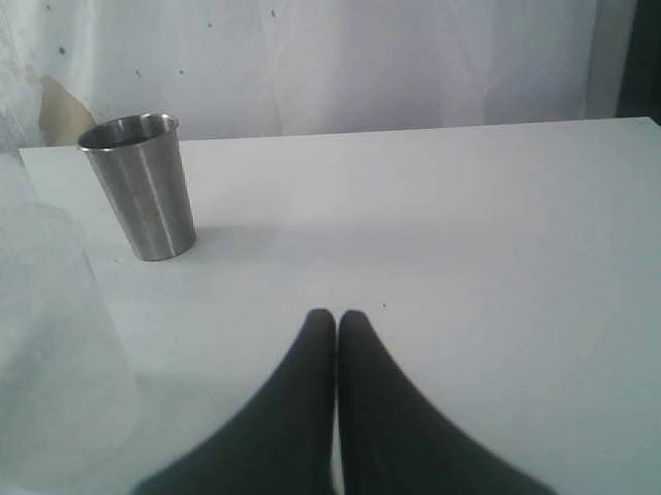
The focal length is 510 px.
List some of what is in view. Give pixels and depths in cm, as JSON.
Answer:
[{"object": "frosted tub", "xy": [51, 351], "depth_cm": 25.5}, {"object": "tumbler", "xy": [142, 186], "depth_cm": 39.3}]

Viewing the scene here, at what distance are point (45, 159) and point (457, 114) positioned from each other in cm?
63.8

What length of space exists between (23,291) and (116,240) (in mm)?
287

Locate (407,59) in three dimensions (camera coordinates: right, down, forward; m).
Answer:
(0.111, -0.241, 0.731)

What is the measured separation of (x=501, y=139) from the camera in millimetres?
639

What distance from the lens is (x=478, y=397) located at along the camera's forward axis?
287 millimetres

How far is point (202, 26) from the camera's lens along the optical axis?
0.769 metres

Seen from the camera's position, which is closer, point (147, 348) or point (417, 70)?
point (147, 348)

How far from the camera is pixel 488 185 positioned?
530 mm

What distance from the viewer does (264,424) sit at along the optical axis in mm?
72

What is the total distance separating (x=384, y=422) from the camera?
0.240 feet

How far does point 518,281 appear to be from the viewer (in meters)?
0.378

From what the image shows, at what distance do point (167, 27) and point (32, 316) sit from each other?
0.655 meters

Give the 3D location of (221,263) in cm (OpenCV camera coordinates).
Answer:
(-9.6, 3.2, 45.3)

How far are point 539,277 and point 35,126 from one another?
0.920 metres

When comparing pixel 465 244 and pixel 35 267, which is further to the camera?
pixel 465 244

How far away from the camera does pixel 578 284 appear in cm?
36.6
